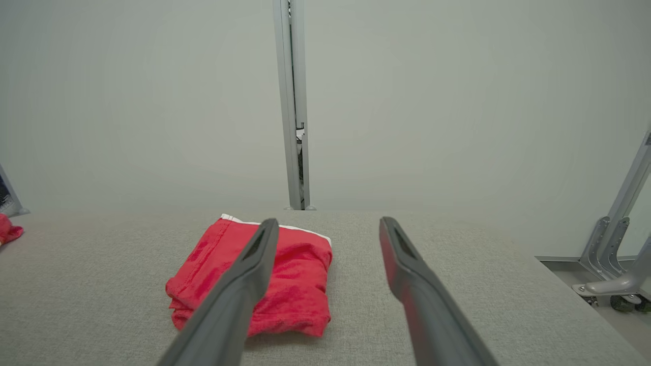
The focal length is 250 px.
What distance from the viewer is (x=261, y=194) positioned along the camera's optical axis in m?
0.787

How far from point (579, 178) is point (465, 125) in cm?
40.1

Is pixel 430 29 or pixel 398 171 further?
pixel 398 171

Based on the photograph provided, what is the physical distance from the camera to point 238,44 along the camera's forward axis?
0.642 metres

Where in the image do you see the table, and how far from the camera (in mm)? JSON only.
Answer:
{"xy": [366, 305], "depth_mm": 273}

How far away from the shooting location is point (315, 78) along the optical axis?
2.207 feet

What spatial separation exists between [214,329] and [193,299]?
0.216 metres

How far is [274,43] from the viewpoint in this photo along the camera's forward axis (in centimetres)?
64.2

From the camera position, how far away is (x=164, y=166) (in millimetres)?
758

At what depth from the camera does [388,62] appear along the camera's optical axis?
2.130 feet

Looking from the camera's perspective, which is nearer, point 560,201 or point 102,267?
point 102,267

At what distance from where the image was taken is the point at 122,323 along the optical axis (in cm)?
24.8

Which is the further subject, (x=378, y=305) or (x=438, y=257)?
(x=438, y=257)

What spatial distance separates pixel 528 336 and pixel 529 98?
26.13 inches

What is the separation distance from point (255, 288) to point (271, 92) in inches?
26.52

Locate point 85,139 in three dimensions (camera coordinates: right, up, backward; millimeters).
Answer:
(-716, 129, -727)

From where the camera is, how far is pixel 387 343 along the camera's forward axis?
9.12 inches

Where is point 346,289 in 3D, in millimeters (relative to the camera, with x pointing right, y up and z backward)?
(25, -126, -294)

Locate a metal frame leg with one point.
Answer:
(610, 269)
